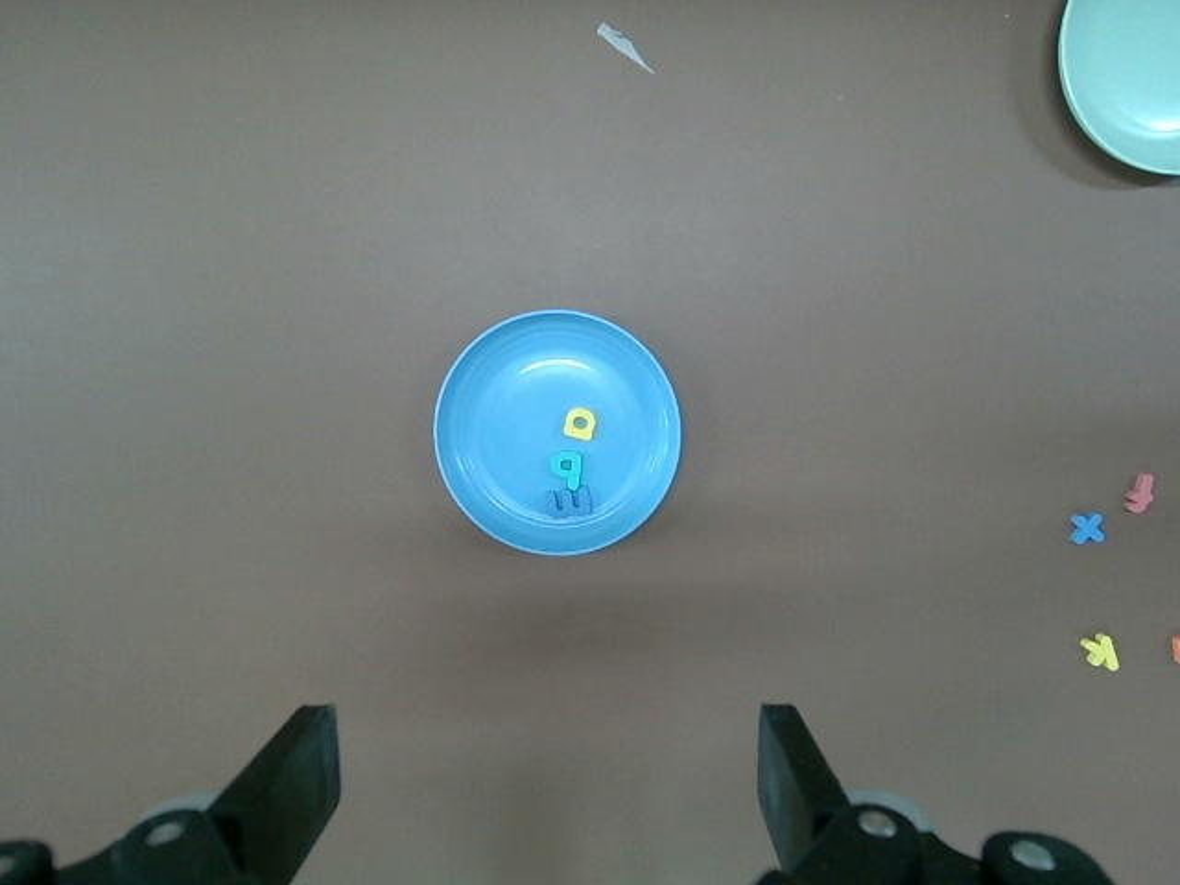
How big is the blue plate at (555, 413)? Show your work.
True span ≈ 19.5 cm
Opposite edges: (434, 432), (679, 432)
Span in pixels = 679 - 434 = 245 px
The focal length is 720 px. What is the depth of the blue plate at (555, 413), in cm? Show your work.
Distance = focal length * true span / span in pixels = 720 * 19.5 / 245 = 57.3 cm
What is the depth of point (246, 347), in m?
0.587
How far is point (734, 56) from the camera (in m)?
0.552
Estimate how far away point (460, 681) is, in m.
0.624
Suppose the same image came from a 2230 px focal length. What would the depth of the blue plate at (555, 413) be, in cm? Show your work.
Distance = focal length * true span / span in pixels = 2230 * 19.5 / 245 = 177.5 cm
